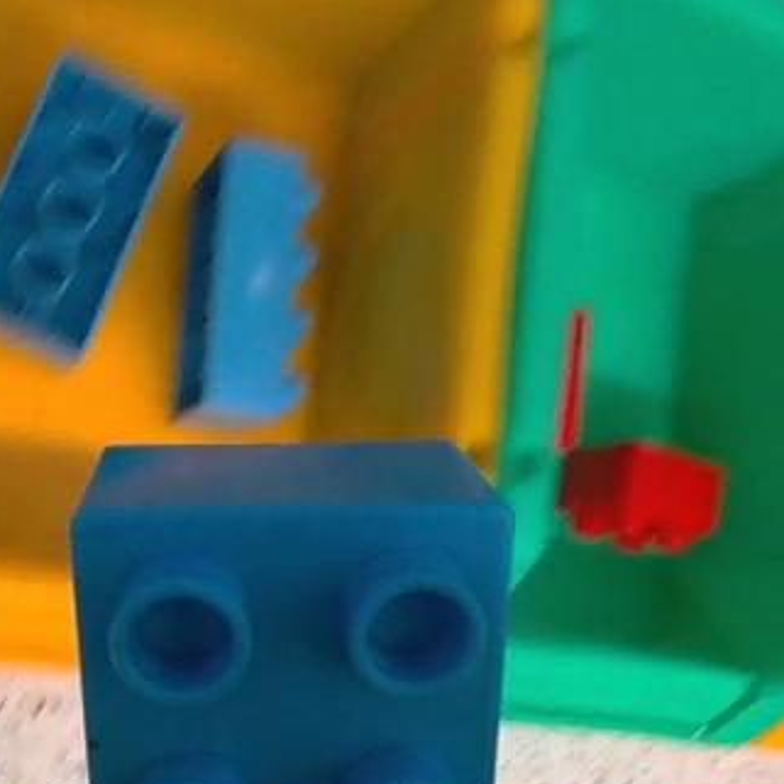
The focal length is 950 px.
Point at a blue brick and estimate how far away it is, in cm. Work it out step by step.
Location: (294, 604)
Opposite edges: (89, 766), (494, 766)
Span in the image = 494 - 89 = 405 px
Real span ≈ 3.2 cm
Distance = focal length * real span / span in the image = 950 * 3.2 / 405 = 7.5 cm
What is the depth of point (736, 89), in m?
0.240
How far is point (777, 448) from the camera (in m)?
0.252
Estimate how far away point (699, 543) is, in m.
0.271
